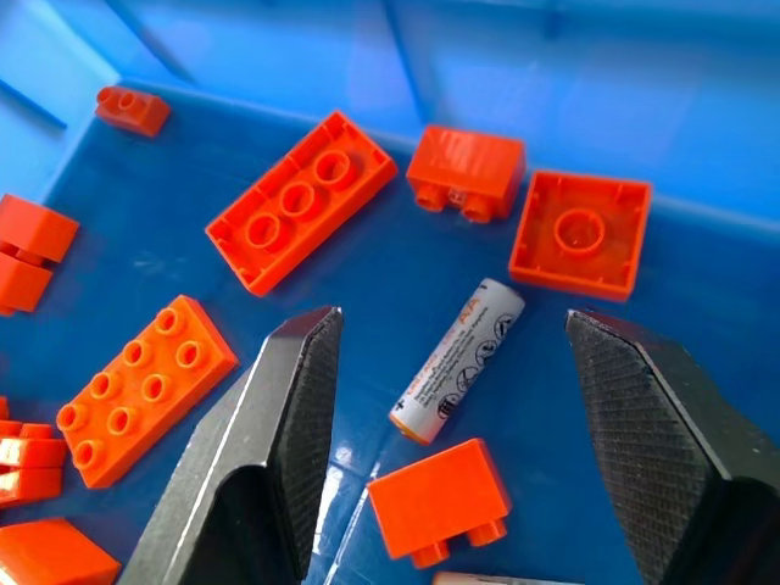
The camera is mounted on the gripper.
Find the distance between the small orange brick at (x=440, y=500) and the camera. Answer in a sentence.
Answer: The small orange brick at (x=440, y=500) lies at roughly 120 mm from the camera.
